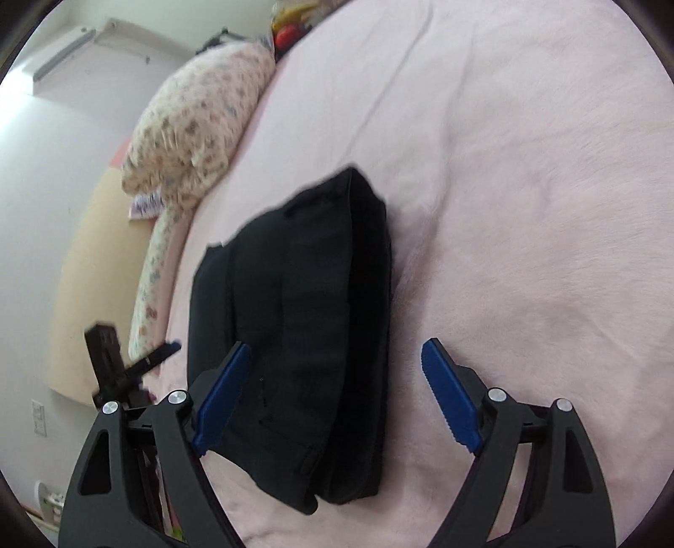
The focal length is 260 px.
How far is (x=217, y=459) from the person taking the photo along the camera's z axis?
23.1 centimetres

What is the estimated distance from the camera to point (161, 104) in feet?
1.73

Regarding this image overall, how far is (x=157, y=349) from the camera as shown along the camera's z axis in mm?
267

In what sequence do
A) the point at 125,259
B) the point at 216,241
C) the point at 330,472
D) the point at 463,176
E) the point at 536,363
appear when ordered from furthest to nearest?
the point at 125,259
the point at 216,241
the point at 463,176
the point at 330,472
the point at 536,363

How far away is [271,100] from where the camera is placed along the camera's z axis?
58.5 cm

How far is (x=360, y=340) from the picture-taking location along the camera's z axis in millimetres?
124

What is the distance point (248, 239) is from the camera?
179 millimetres

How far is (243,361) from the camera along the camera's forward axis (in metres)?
0.10

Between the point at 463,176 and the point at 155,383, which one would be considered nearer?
the point at 463,176

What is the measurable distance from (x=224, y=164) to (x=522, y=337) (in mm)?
718

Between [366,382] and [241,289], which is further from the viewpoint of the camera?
[241,289]

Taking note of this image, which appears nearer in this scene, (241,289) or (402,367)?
(402,367)

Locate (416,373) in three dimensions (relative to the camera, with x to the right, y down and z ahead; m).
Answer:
(0.040, 0.050, 0.121)

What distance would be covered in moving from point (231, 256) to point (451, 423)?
0.613ft

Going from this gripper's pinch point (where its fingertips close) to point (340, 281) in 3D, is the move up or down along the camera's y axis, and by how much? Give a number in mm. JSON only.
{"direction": "up", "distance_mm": 33}

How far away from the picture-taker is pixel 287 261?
0.471 ft

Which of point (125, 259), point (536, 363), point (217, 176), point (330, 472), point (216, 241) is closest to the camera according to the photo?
point (536, 363)

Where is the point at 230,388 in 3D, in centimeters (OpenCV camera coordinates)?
(-4.1, 4.4, 8.8)

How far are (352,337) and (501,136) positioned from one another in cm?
14.5

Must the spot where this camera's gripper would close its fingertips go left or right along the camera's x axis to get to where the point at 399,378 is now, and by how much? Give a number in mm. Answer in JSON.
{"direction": "right", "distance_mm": 32}

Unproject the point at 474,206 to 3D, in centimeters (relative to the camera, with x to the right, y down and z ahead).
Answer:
(7.4, -3.6, 12.2)

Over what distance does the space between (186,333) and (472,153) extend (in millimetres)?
571

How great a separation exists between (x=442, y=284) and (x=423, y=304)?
0.047 feet

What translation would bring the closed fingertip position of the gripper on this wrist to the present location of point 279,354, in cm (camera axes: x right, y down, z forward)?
(-3.4, 1.0, 1.5)

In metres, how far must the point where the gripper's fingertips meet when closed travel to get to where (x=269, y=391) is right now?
0.06

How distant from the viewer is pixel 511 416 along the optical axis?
0.179 feet

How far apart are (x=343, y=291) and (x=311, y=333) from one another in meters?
0.03
